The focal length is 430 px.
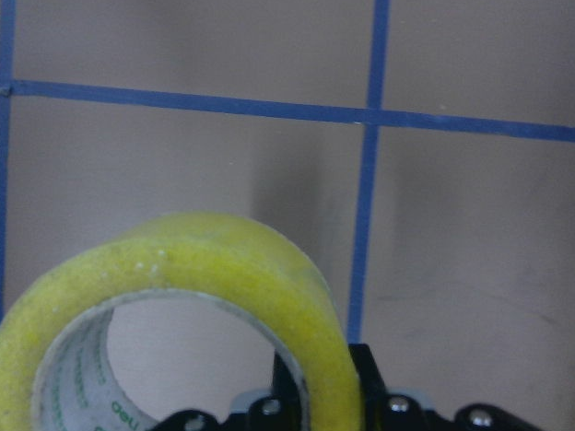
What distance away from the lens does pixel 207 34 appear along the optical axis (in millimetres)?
278

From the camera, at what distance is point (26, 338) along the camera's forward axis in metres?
0.117

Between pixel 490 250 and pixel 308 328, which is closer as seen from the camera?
pixel 308 328

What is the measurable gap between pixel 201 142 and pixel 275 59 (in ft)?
0.238

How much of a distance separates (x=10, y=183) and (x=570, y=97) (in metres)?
0.375

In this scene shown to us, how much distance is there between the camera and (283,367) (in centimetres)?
13.7

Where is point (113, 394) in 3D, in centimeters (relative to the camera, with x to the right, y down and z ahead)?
(-7.1, 7.3, 17.3)

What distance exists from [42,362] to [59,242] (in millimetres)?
191

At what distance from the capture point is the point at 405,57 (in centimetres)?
27.8

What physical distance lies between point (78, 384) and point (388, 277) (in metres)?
0.197

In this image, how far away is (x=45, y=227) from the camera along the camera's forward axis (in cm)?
28.8

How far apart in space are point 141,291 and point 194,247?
18mm

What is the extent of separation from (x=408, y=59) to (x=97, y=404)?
0.257 m

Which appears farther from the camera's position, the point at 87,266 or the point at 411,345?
the point at 411,345

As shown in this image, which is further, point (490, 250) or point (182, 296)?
point (490, 250)

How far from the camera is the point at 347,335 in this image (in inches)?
11.40

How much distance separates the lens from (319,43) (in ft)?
0.911

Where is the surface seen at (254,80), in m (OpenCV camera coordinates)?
(-0.021, -0.088, 0.280)

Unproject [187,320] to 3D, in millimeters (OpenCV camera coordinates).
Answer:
(-68, 72, 291)

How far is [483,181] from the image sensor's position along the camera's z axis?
28.2 centimetres

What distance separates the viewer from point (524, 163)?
11.06 inches
